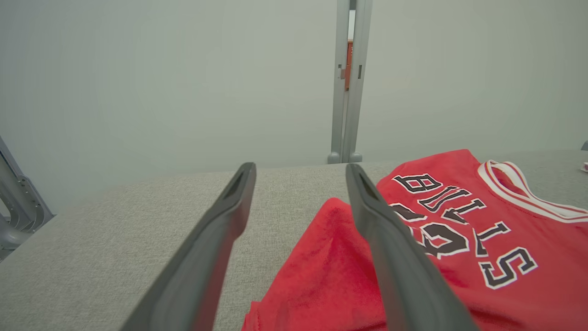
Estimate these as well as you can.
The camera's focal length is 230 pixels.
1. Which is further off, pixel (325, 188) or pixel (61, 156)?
pixel (61, 156)
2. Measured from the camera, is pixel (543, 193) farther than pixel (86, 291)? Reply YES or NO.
YES
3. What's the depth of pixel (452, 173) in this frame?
approx. 0.301 metres
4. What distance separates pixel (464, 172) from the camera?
approx. 0.307 metres
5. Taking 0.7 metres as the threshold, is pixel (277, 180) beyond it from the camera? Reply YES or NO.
NO
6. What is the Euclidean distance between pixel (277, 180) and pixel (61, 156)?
approx. 0.746 metres
